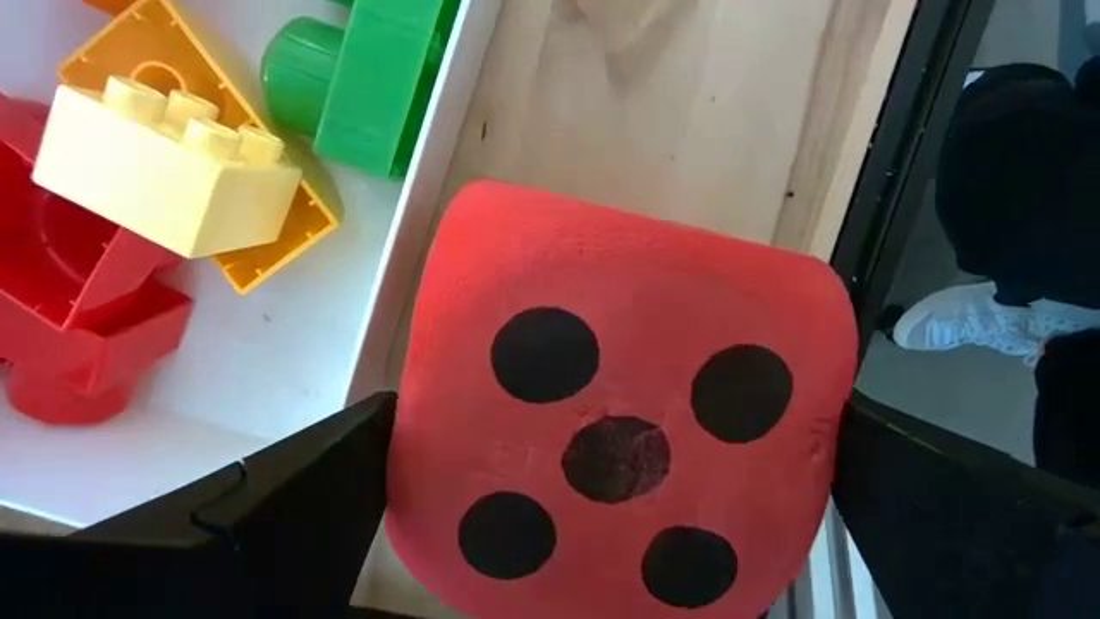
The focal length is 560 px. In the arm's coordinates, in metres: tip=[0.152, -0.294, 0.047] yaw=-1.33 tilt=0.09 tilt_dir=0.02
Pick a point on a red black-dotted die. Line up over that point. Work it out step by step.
Red black-dotted die: pixel (621, 449)
Spot straight below the gripper: (606, 411)
Offset right in the image: about 0.000 m
Offset up in the image: about 0.005 m, after correcting for the viewing angle (in raw pixels, the point is below the landing spot)
Image right, in the arm's axes = (cos(yaw), sin(yaw)) = (cos(-1.33), sin(-1.33)) = (0.238, -0.971)
Image up, in the arm's axes = (-sin(yaw), cos(yaw)) = (0.971, 0.238)
Move = offset right * image right + offset up * image up = 0.000 * (0.238, -0.971) + 0.005 * (0.971, 0.238) = (0.005, 0.001) m
Goal = tip + move = (0.152, -0.294) + (0.005, 0.001) = (0.157, -0.293) m
Length of the move = sqrt(0.005^2 + 0.001^2) = 0.005 m
Lined up before the move (within 0.02 m)? 0.005 < 0.02, so yes
